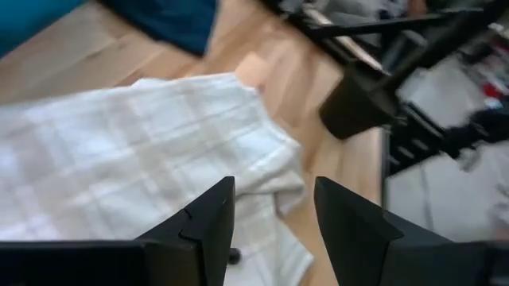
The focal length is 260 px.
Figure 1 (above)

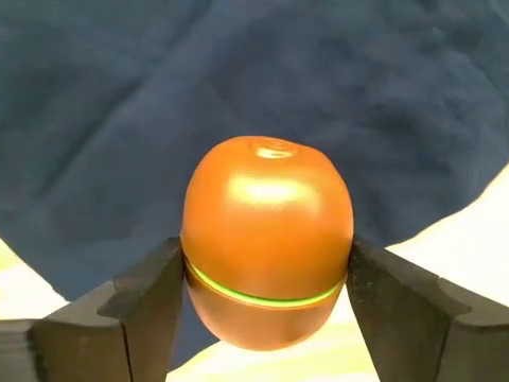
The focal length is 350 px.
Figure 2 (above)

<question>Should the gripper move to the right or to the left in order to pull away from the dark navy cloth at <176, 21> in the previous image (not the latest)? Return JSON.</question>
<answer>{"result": "right"}</answer>
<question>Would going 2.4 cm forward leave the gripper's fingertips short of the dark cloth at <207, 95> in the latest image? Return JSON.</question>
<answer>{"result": true}</answer>
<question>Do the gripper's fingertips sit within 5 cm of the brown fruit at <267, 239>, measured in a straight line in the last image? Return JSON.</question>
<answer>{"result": true}</answer>
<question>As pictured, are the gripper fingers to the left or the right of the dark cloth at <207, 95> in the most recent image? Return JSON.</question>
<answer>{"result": "right"}</answer>
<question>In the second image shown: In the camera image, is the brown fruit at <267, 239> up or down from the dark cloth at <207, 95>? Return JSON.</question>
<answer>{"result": "down"}</answer>
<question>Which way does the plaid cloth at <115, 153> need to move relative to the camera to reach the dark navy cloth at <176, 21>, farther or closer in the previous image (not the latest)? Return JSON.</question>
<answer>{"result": "farther"}</answer>
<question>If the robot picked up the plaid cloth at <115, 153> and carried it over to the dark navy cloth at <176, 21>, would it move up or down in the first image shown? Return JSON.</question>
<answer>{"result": "up"}</answer>
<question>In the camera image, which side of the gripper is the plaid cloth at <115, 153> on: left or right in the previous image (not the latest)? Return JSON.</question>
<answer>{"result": "left"}</answer>
